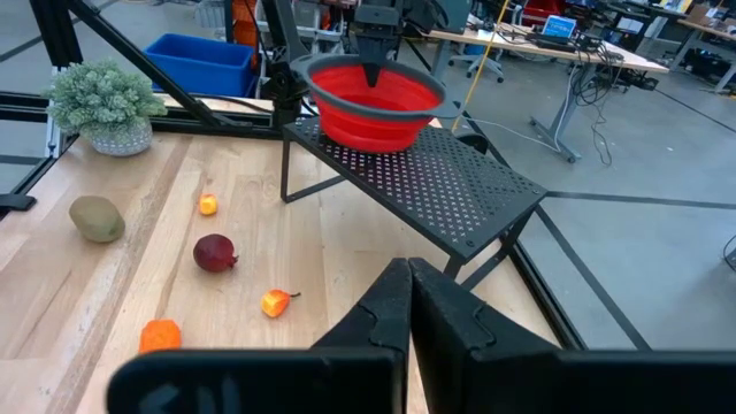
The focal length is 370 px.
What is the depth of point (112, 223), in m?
0.473
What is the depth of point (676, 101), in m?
4.946
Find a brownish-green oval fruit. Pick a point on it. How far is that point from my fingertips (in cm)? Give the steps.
Where the fingertips would meet: at (404, 273), depth ≈ 10.9 cm
Brownish-green oval fruit: at (98, 220), depth ≈ 46.4 cm
Forward = object depth - fingertip depth = 46.4 - 10.9 = 35.5 cm
Right of the fingertips ≈ -35.2 cm
Down from the fingertips ≈ -0.5 cm
Total distance = sqrt(forward^2 + right^2 + down^2) = sqrt(35.5^2 + (-35.2)^2 + (-0.5)^2) = 50.0 cm
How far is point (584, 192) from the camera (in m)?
2.622
